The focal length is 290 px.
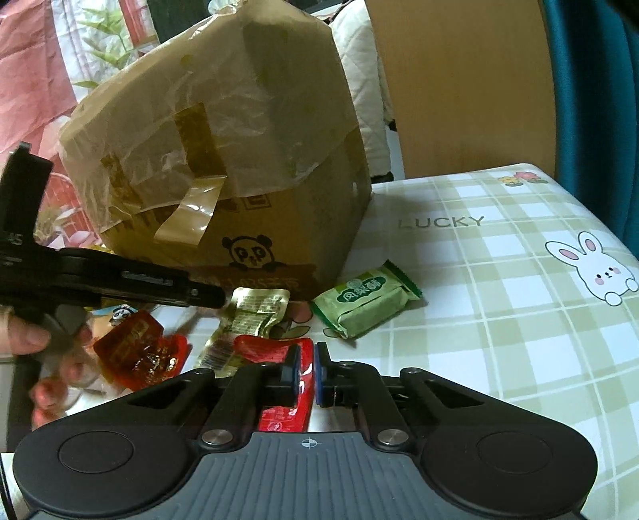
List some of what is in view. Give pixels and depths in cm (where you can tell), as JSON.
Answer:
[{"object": "gold packet", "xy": [252, 316], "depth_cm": 22.9}, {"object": "green packet", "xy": [366, 304], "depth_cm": 19.7}, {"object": "red packet", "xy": [286, 416]}]

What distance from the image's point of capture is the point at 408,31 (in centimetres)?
36.4

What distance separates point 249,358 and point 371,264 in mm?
131

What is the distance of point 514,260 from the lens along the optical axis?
202mm

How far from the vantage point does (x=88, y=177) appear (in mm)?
234

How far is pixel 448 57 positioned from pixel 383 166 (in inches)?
16.21

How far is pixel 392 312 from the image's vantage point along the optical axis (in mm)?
200

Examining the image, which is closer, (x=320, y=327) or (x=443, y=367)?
(x=443, y=367)

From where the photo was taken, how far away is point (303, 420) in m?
0.143

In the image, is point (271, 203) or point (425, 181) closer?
point (271, 203)

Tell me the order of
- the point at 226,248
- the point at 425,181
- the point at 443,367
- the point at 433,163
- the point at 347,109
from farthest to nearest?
the point at 433,163
the point at 425,181
the point at 347,109
the point at 226,248
the point at 443,367

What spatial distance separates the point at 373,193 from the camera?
0.373 m

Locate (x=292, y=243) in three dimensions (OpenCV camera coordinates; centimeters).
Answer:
(-0.9, -2.3, 20.8)

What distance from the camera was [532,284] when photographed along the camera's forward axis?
0.176 meters

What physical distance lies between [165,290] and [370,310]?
0.153 m

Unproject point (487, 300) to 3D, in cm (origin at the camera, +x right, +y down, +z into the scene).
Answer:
(12.8, 1.7, 18.3)

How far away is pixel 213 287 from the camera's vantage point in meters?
0.253

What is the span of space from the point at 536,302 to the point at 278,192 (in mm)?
194
